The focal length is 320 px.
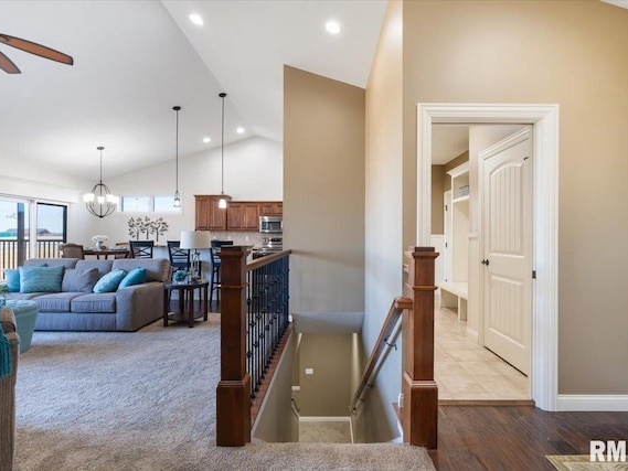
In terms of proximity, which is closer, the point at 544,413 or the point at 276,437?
the point at 544,413

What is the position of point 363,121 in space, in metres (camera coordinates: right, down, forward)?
(0.66, -1.49, 4.12)

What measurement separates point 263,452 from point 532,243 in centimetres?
230

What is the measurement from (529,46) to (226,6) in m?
2.80

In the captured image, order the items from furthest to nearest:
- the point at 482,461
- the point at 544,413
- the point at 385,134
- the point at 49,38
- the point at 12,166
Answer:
the point at 12,166 → the point at 49,38 → the point at 385,134 → the point at 544,413 → the point at 482,461

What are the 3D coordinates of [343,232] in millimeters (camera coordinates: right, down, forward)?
(399, -44, 4135)

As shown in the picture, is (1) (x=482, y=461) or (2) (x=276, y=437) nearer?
(1) (x=482, y=461)

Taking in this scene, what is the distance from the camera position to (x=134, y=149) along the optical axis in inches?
275

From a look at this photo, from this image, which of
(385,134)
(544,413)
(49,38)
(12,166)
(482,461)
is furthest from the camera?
(12,166)

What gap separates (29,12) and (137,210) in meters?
5.35

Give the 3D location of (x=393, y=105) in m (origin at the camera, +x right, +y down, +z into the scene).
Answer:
(0.64, -1.04, 2.50)

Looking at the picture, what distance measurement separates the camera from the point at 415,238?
2.25 meters

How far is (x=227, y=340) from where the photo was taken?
5.81ft

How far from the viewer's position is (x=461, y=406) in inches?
89.3

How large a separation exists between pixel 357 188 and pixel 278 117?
290cm

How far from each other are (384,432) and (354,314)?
61.0 inches

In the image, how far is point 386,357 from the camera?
9.32 ft

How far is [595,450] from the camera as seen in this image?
1753 millimetres

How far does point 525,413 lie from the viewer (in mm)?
2153

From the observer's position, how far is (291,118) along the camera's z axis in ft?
13.5

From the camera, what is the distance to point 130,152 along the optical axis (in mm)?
7120

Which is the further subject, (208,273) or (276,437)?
(208,273)

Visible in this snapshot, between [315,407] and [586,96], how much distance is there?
504 cm
